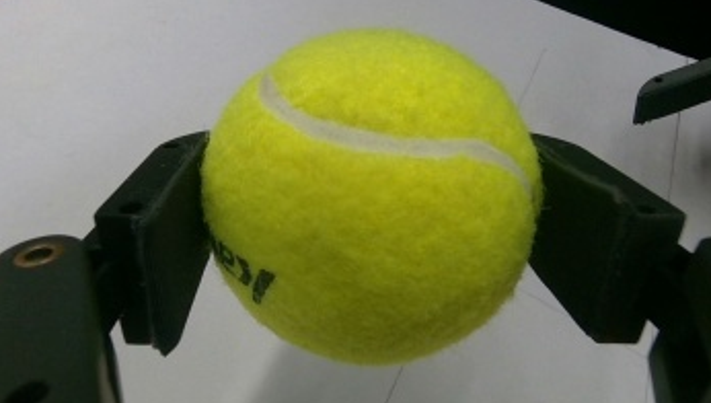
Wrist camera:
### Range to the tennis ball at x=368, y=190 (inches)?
2.9 in

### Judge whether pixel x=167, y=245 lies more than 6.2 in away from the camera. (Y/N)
N

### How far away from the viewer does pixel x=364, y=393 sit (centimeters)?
16.6 cm

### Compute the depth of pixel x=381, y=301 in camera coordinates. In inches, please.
3.0 in

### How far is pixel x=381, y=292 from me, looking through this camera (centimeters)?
7.5 cm

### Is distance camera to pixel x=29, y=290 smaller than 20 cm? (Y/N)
Y

